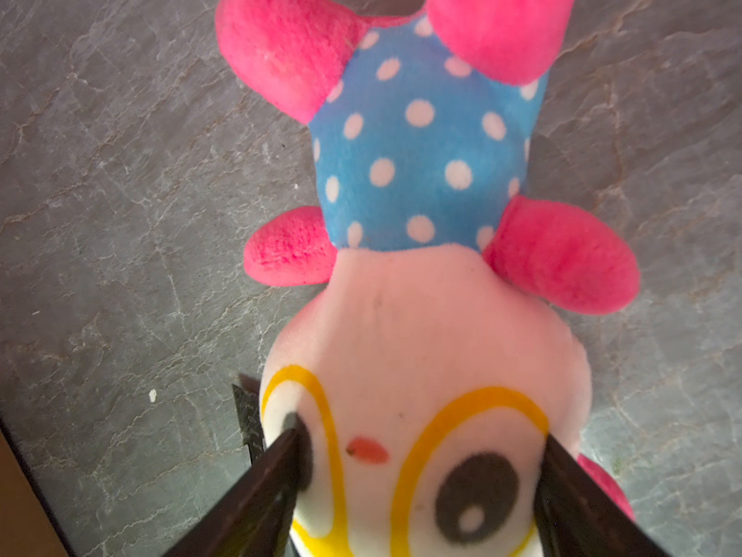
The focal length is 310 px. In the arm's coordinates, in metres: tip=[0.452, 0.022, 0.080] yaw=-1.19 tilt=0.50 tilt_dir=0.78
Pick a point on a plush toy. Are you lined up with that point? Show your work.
Plush toy: at (429, 391)
Where the gripper would land: (406, 449)
Offset right in the picture ≈ 0.010 m
Offset up in the picture ≈ 0.024 m
Picture right, in the arm's axes = (cos(yaw), sin(yaw)) = (cos(-1.19), sin(-1.19)) = (0.372, -0.928)
Picture up, in the arm's axes = (-sin(yaw), cos(yaw)) = (0.928, 0.372)
Move = offset right × picture right + offset up × picture up = 0.010 × (0.372, -0.928) + 0.024 × (0.928, 0.372) = (0.026, 0.000) m
New position = tip + move = (0.452, 0.022) + (0.026, 0.000) = (0.478, 0.022) m
Distance to move = √(0.026² + 0.000²) = 0.026 m
Lined up (within 0.02 m)? 0.026 ≥ 0.02, so no
